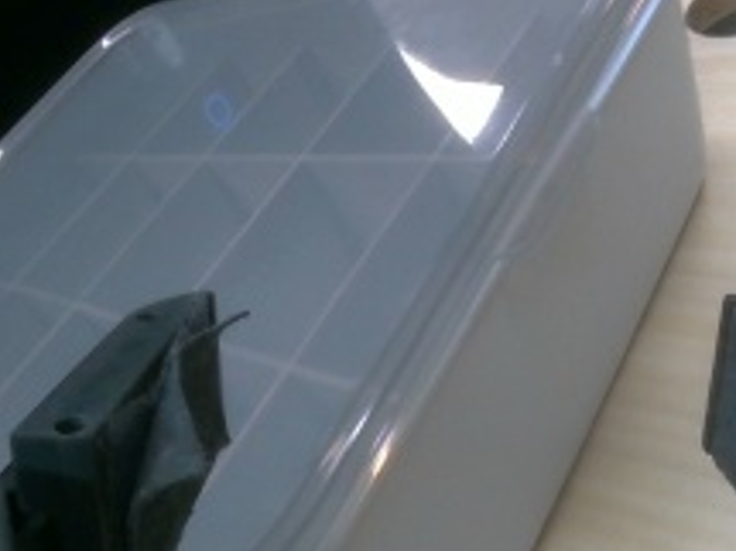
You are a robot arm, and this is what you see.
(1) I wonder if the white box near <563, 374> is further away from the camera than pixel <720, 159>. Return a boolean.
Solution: False
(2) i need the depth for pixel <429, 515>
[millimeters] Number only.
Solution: 149
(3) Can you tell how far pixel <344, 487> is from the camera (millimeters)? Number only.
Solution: 130
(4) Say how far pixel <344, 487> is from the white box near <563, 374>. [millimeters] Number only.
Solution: 77
